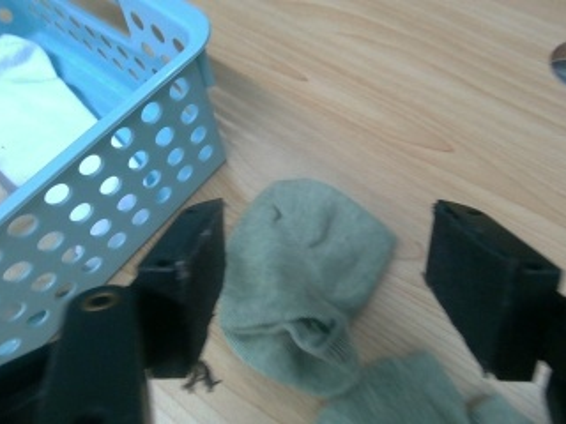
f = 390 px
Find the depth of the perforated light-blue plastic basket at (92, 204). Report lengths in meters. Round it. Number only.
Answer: 0.15
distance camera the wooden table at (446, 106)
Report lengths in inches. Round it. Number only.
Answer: 9
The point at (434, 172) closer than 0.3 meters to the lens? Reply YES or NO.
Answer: YES.
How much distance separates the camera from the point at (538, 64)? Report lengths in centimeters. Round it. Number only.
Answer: 23
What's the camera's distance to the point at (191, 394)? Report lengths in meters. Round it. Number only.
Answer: 0.17
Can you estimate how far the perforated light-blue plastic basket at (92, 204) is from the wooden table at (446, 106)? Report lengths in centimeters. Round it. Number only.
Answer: 20
